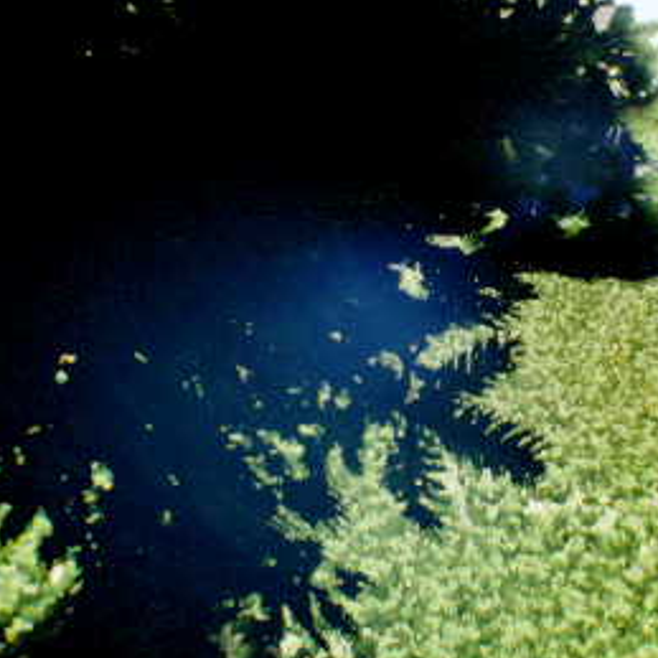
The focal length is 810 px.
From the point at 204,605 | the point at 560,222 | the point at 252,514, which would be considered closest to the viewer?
the point at 252,514

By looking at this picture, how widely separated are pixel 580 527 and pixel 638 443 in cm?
231

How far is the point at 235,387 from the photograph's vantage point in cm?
169

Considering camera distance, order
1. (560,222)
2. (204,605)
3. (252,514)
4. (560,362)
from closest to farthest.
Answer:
(252,514) → (204,605) → (560,362) → (560,222)

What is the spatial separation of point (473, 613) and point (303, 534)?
3.37ft

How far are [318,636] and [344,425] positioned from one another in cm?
141

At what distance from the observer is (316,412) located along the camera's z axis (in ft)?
5.25

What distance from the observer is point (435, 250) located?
9.82ft

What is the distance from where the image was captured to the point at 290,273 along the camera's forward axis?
1.71 meters

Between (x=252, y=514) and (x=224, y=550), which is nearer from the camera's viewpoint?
(x=252, y=514)

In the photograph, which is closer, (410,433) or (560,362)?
(410,433)

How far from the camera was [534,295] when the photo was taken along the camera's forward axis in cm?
288

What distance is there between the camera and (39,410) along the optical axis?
2102 millimetres

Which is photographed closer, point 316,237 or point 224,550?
point 316,237

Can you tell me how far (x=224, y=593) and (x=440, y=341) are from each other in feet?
20.1

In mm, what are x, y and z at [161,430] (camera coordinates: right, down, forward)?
(-488, 293, 2698)

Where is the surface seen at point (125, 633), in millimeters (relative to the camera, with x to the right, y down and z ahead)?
(-780, 1209, 3725)

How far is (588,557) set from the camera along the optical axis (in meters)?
5.05

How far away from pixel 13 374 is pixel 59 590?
7.40 ft

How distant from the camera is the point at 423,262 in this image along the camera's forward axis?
301 centimetres

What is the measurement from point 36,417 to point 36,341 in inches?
7.8

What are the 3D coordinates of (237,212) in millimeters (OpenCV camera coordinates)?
(-201, -279, 1940)

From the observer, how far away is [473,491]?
575 cm
